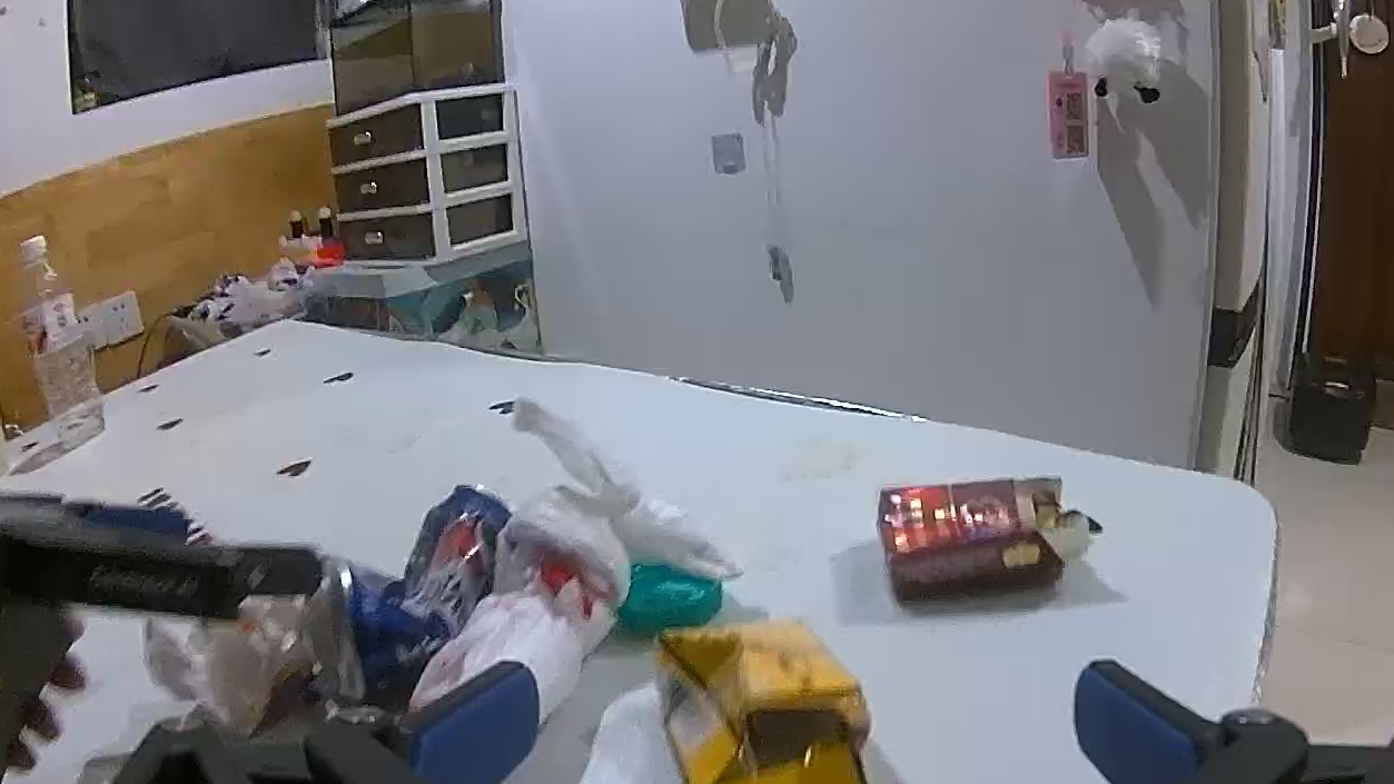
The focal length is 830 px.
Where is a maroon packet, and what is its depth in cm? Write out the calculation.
Pixel: (969, 544)
Edge pixels: (882, 547), (1098, 525)
Apparent size = √((1098 − 882)² + (547 − 525)²) = 217 px
Real size ≈ 9.3 cm
Depth = focal length × real size / apparent size = 830 × 9.3 / 217 = 35.6 cm
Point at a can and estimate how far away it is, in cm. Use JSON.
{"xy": [441, 569], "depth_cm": 30.9}
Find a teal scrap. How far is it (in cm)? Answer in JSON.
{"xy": [669, 598], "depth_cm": 32.9}
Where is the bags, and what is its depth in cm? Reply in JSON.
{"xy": [561, 569], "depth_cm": 30.5}
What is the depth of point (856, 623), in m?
0.334
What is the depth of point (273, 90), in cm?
134.7
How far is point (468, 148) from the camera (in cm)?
124.3
